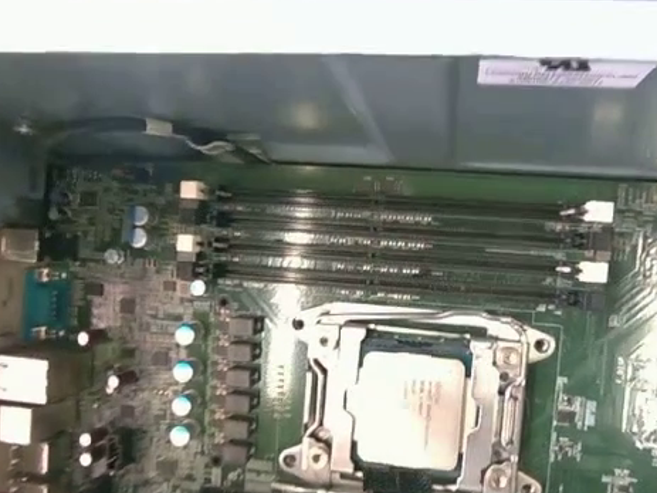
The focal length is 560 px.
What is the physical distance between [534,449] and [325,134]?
5.56 inches

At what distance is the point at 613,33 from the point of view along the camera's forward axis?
0.065 m

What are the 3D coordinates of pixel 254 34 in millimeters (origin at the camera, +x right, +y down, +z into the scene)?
(-9, -27, 74)

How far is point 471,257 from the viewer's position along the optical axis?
0.696ft

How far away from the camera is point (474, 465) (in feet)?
0.672

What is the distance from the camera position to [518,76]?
0.358 feet

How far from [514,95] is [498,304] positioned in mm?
107

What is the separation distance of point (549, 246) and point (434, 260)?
4.3 centimetres

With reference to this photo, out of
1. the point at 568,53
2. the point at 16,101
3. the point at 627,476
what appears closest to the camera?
the point at 568,53

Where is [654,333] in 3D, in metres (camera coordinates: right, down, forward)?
(0.121, 0.032, 0.199)

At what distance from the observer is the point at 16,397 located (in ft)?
0.724

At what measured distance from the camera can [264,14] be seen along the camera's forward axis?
0.073m

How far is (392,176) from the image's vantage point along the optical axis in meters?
0.221

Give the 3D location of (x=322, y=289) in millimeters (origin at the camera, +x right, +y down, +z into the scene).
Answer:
(-2, 17, 226)

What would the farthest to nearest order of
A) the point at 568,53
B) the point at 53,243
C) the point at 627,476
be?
the point at 53,243 > the point at 627,476 > the point at 568,53

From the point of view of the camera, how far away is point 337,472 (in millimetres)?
221

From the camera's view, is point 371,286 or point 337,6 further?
point 371,286

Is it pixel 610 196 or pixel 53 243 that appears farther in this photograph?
pixel 53 243

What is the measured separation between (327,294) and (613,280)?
0.110m

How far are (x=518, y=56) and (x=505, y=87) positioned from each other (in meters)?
0.052

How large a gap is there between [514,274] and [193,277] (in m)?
0.123

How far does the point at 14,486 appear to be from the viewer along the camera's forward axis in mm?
237
